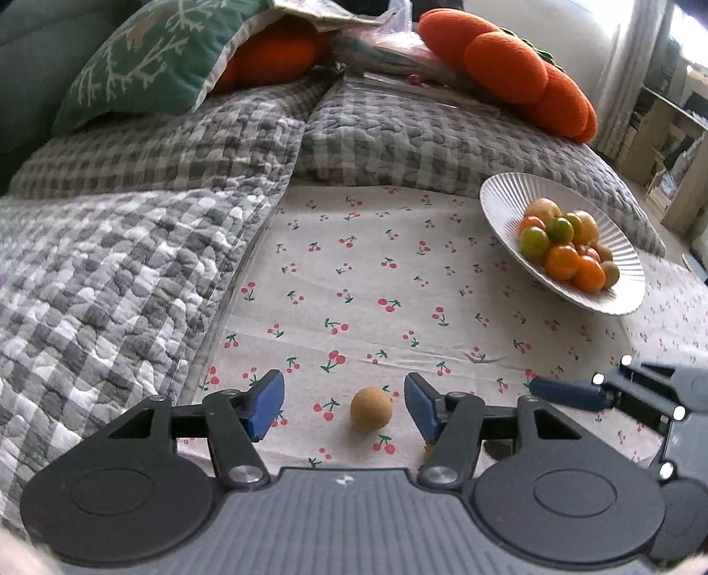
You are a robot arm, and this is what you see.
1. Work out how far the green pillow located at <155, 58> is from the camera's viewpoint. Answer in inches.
around 10.3 in
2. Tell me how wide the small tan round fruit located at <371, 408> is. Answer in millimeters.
around 26 mm
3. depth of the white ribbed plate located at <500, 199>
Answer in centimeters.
around 31.2 cm
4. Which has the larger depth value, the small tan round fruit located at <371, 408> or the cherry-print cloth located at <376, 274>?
the cherry-print cloth
